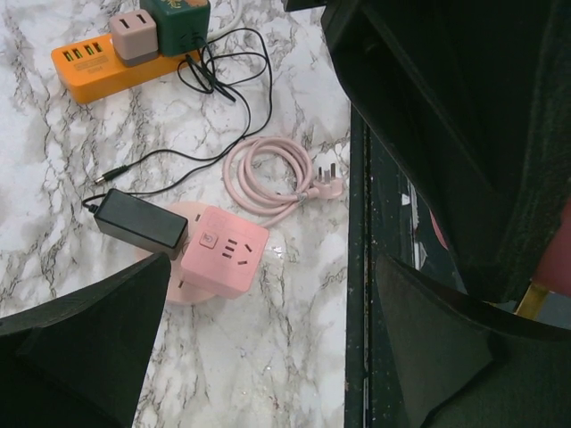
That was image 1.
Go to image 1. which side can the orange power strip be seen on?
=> Left.
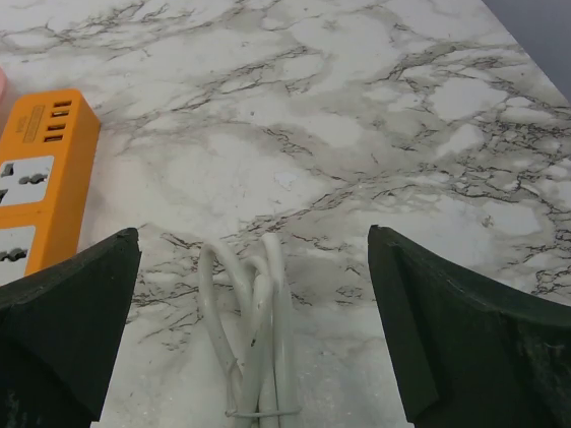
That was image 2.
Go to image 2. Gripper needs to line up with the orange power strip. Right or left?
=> Left.
